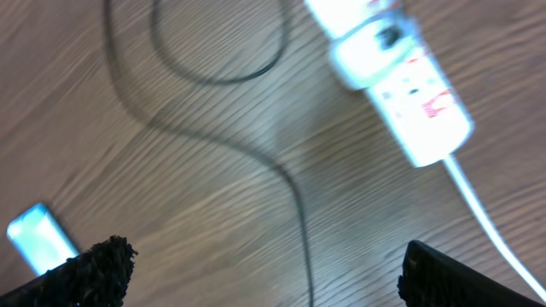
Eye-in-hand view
### Is the phone beyond where the jaws end up after a 9.5 cm advance along their pointing direction? Answer yes or no.
Yes.

### Looking at the image, how far left or right of the fingertips is the phone? Use centimeters. Answer in a sentence.
Taken left-right from the claw, the phone is located 31.8 cm left.

